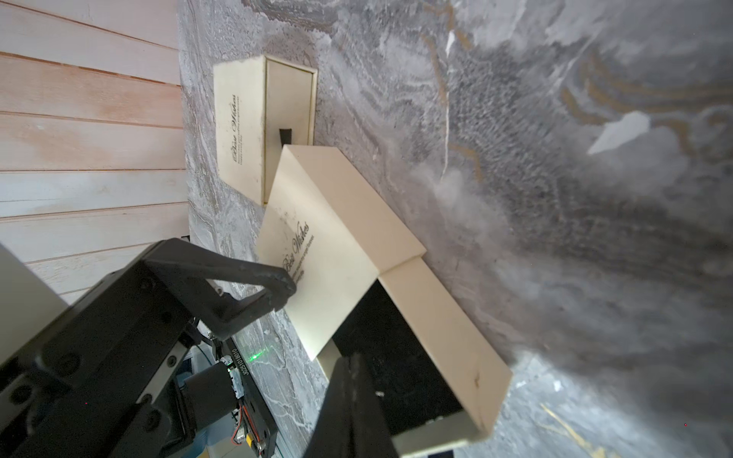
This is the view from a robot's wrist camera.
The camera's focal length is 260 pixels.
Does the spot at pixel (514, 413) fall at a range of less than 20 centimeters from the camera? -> yes
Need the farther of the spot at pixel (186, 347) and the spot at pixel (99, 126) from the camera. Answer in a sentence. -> Between the spot at pixel (186, 347) and the spot at pixel (99, 126), the more distant from the lens is the spot at pixel (99, 126).
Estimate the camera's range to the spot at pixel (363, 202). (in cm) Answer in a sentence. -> Along the camera's viewing axis, the spot at pixel (363, 202) is 12.4 centimeters out.
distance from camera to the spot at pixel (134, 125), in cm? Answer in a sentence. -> Looking through the camera, the spot at pixel (134, 125) is about 42.0 centimeters away.
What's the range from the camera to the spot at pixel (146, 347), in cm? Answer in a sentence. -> From the look of it, the spot at pixel (146, 347) is 12.1 centimeters from the camera.
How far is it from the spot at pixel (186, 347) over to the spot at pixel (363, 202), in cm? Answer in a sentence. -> As the crow flies, the spot at pixel (186, 347) to the spot at pixel (363, 202) is 12.8 centimeters.
